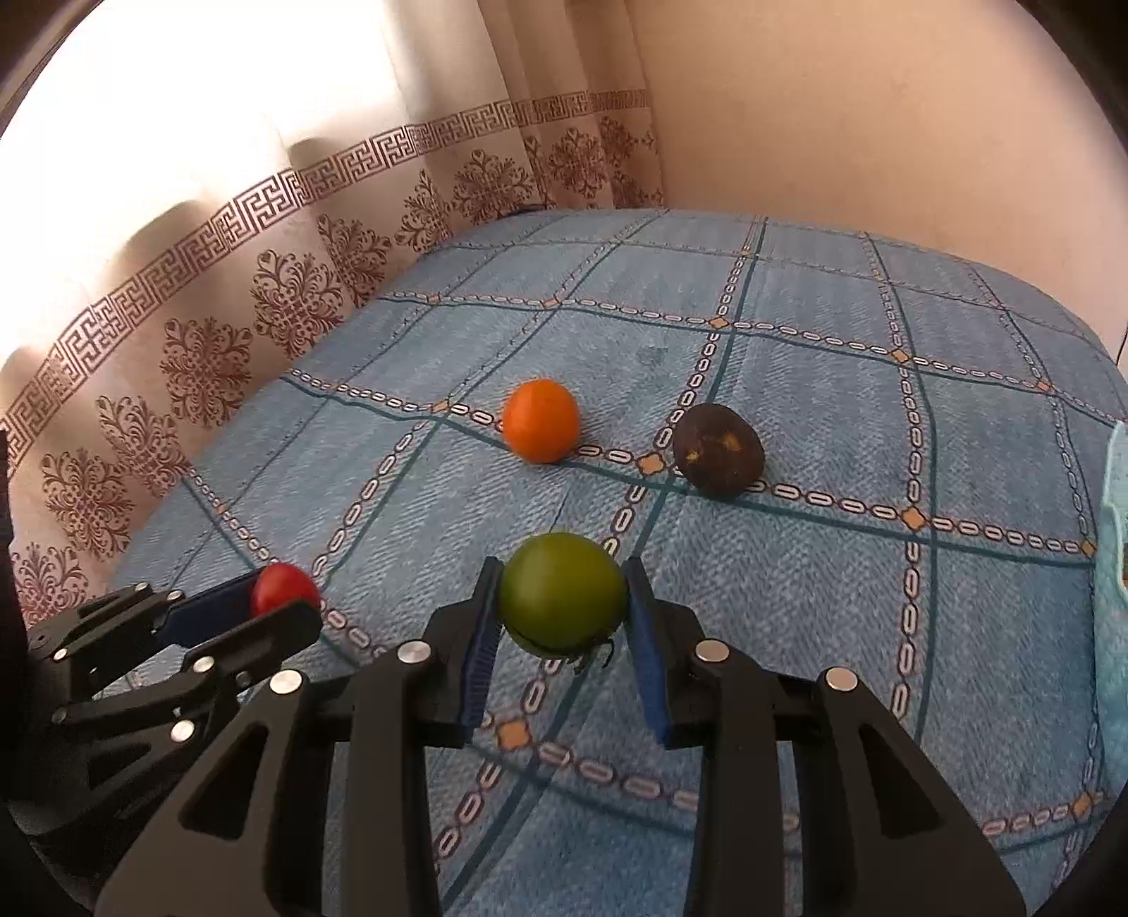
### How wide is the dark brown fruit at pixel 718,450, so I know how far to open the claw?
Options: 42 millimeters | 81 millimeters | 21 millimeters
42 millimeters

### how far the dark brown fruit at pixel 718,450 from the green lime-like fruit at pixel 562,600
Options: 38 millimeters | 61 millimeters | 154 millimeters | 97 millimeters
97 millimeters

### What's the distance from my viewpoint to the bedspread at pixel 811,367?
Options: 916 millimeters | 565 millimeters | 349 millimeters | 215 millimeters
215 millimeters

